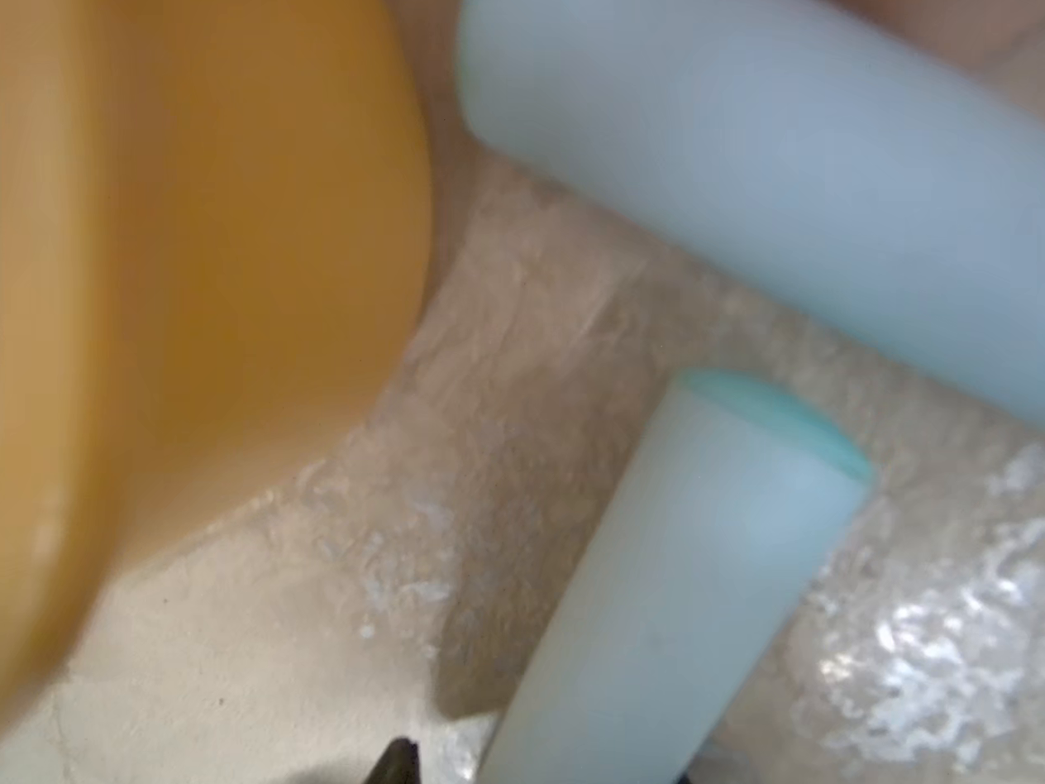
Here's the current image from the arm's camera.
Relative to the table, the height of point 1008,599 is 0.0 centimetres.
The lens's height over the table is 8.6 centimetres.
